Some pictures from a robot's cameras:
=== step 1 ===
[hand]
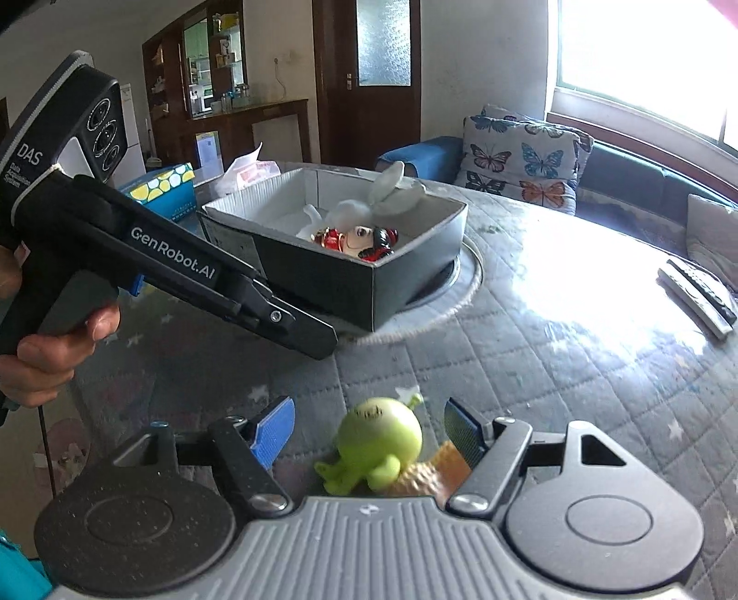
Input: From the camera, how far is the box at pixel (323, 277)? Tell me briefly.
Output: Roughly 301mm.
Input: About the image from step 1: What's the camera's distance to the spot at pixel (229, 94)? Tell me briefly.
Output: I'd estimate 2286mm.
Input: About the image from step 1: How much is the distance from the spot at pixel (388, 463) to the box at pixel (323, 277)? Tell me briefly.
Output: Around 180mm.
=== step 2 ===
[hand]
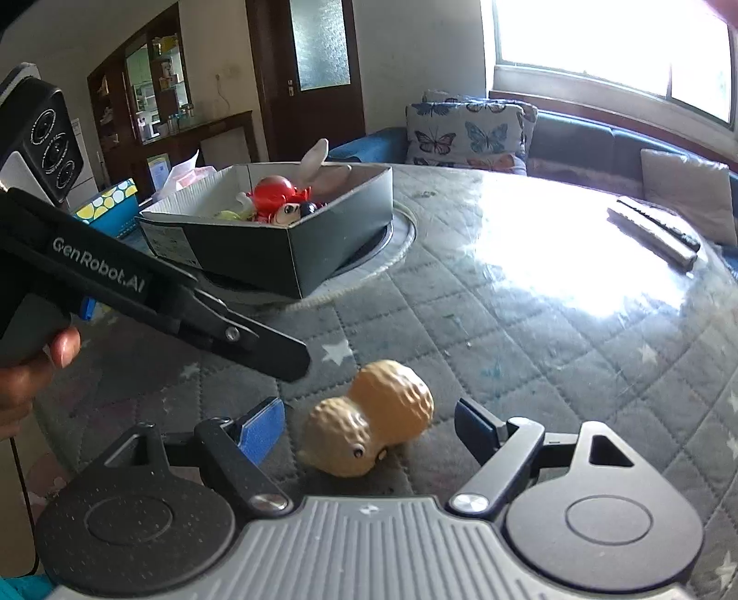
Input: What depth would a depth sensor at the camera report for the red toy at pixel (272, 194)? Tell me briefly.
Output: I'd estimate 344mm.
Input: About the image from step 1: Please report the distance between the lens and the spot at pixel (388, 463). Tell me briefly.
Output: About 170mm from the camera.
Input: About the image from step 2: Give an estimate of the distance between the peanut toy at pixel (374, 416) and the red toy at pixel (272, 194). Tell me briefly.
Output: About 283mm, straight-line.
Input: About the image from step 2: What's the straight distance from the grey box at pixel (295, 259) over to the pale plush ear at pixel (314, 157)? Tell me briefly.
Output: approx 212mm
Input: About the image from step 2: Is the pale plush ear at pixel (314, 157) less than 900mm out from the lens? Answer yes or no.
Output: yes
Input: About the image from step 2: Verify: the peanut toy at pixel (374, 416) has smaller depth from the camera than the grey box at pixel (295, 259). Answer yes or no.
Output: yes
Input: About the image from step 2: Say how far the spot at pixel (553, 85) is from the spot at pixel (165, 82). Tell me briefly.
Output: ~3501mm
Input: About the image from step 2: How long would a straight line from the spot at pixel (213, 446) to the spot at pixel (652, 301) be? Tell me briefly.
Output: approx 360mm
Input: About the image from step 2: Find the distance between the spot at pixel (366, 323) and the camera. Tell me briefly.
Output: It's about 261mm away.
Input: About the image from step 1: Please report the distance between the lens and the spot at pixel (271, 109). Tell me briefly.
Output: Around 2067mm.
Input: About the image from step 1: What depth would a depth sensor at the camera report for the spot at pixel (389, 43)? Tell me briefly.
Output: Looks like 1936mm.
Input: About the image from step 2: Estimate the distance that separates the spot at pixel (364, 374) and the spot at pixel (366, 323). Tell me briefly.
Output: Around 95mm, point to point.
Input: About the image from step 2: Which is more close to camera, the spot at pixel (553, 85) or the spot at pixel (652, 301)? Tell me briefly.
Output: Should be the spot at pixel (652, 301).
